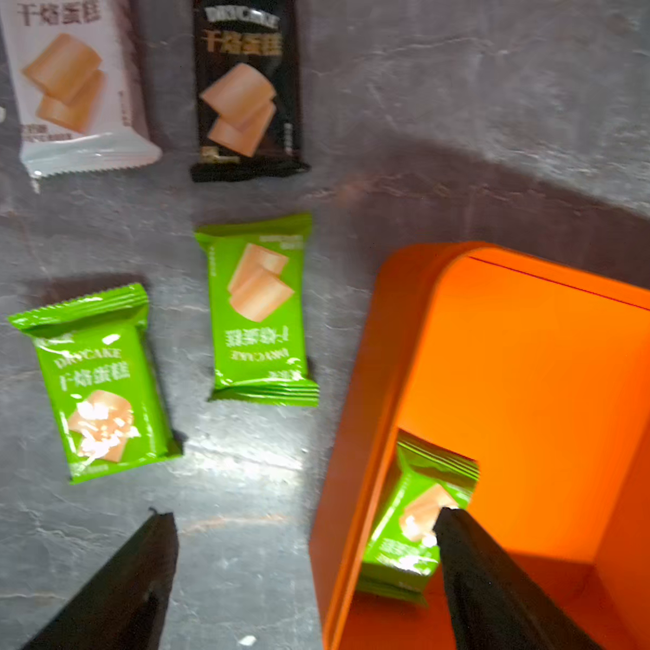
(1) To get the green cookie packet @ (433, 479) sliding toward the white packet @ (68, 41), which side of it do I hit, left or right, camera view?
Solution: right
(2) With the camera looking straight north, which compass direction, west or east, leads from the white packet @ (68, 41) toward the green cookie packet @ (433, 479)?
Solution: east
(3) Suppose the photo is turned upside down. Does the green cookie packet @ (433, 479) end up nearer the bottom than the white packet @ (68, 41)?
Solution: no
